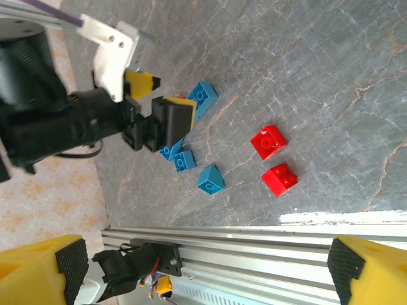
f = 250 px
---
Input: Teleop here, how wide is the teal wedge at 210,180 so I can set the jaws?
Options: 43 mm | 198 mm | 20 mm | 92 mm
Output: 43 mm
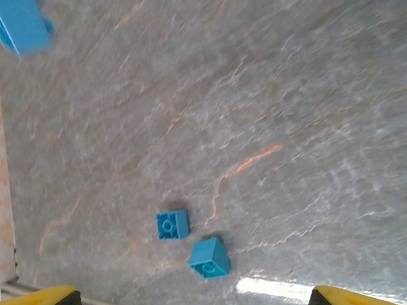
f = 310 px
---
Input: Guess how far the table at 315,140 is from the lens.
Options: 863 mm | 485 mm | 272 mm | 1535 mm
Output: 272 mm
